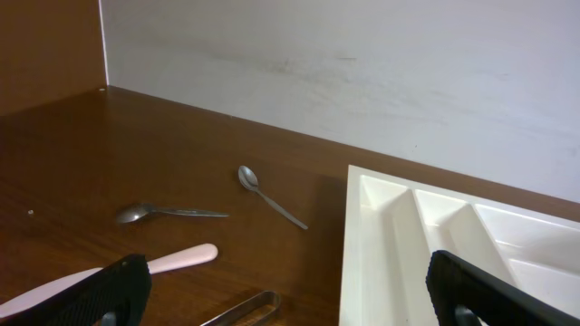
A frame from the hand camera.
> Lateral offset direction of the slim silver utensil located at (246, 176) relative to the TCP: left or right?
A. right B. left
B
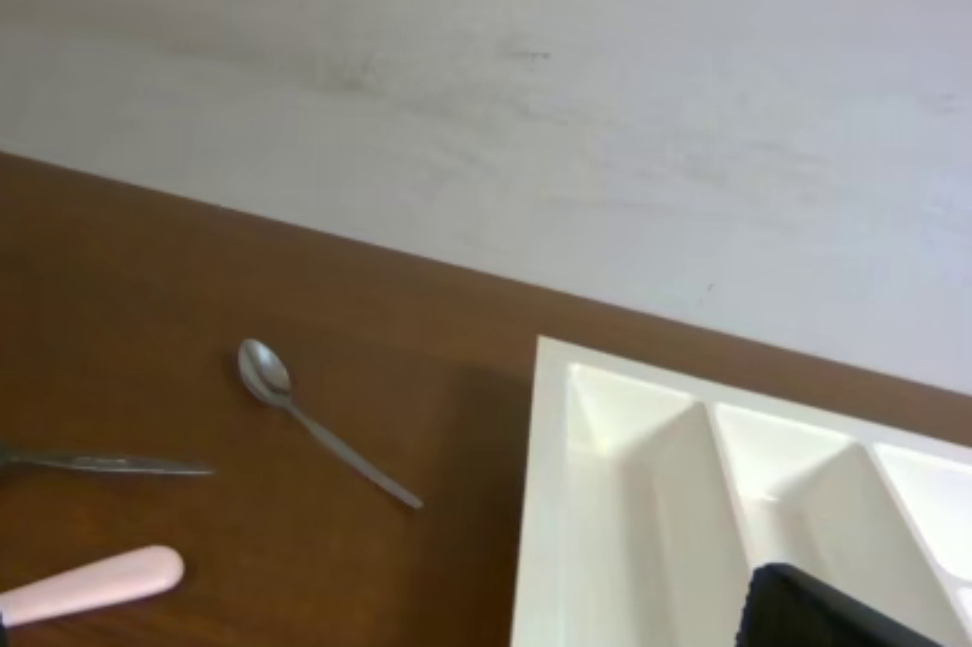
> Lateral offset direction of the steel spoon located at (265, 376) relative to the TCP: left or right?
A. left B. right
A
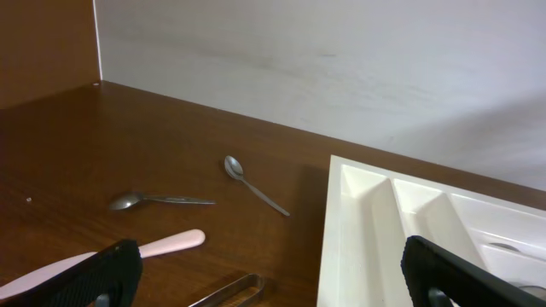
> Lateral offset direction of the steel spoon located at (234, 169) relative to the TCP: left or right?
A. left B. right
A
